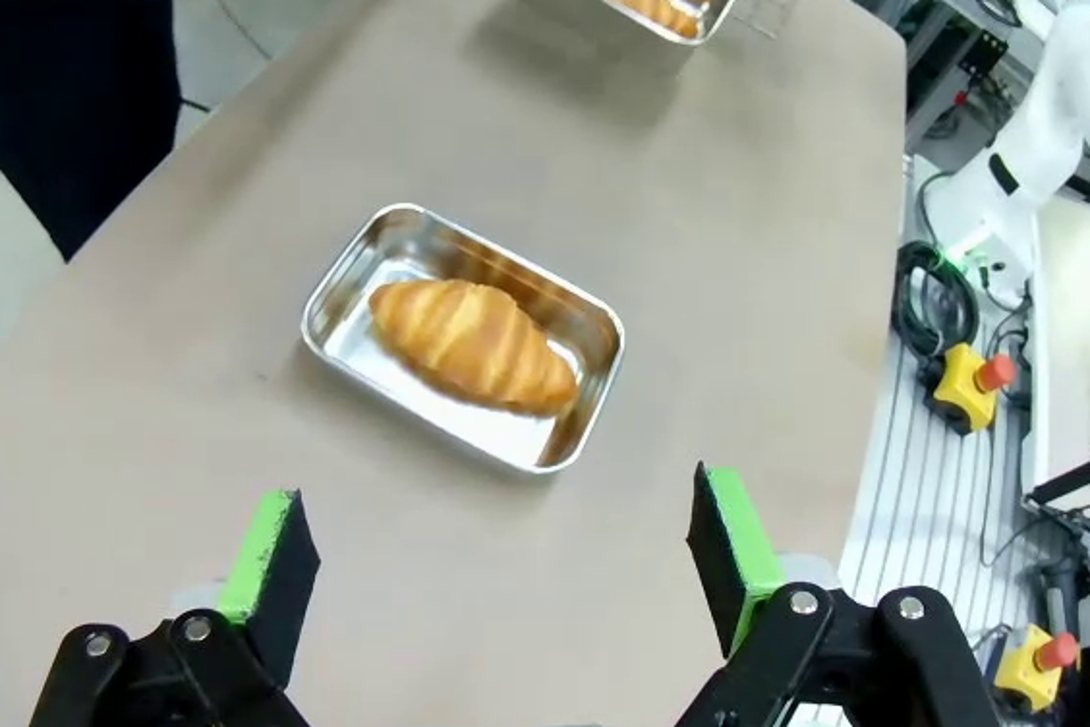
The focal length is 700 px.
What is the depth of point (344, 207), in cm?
51.7
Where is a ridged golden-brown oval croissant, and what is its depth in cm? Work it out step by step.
Pixel: (460, 333)
Edge pixels: (376, 292), (575, 391)
Apparent size = sqrt((575 - 376)^2 + (391 - 292)^2) = 222 px
Actual size: about 14.6 cm
Distance = focal length * actual size / apparent size = 700 * 14.6 / 222 = 46.0 cm
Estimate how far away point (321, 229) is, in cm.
50.4
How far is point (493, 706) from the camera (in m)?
0.37
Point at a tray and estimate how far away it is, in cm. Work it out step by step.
Pixel: (404, 242)
Edge pixels: (330, 267), (599, 408)
Apparent size = sqrt((599 - 330)^2 + (408 - 267)^2) = 304 px
Actual size: about 19.4 cm
Distance = focal length * actual size / apparent size = 700 * 19.4 / 304 = 44.7 cm
